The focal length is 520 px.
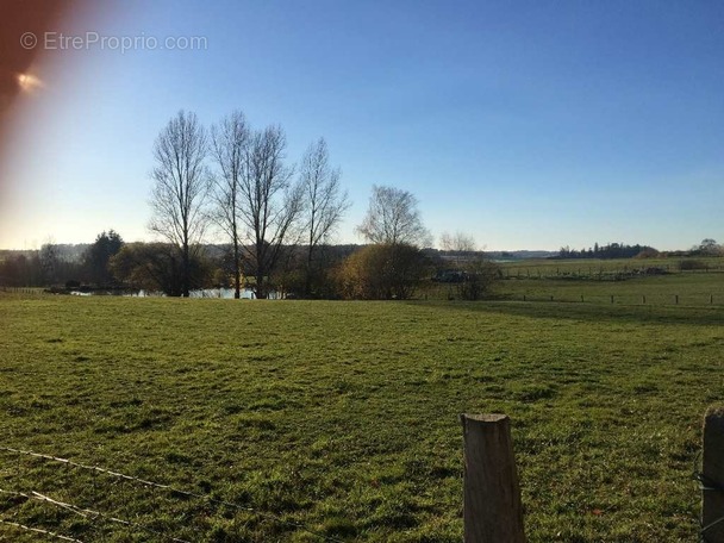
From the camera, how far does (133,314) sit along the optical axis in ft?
74.4

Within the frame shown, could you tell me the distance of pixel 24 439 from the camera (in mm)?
6645

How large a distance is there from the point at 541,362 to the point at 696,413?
446 centimetres

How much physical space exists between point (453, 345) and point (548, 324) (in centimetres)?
796

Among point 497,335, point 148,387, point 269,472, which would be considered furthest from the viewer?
point 497,335

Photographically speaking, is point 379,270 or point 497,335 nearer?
point 497,335

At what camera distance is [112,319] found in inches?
808

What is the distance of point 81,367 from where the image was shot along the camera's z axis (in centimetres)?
1116

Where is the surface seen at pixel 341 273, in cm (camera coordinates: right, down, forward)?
(-206, 18, 5147)

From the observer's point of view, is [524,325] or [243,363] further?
[524,325]

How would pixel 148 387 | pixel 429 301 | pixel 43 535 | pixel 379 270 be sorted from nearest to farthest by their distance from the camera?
pixel 43 535, pixel 148 387, pixel 429 301, pixel 379 270

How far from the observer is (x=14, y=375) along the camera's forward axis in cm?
1032

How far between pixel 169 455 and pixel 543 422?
5206 millimetres

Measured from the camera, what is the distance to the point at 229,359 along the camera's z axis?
12680mm

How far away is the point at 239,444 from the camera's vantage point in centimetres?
662

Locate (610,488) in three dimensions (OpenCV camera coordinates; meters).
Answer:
(2.56, 2.24, 5.35)

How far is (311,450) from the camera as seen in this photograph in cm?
643

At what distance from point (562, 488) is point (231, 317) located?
19.6 meters

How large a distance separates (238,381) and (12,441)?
412cm

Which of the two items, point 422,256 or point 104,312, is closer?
point 104,312

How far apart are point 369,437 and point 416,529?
2.46 m

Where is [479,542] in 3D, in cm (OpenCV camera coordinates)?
(55, 128, 245)

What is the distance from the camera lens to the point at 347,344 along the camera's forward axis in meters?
15.2
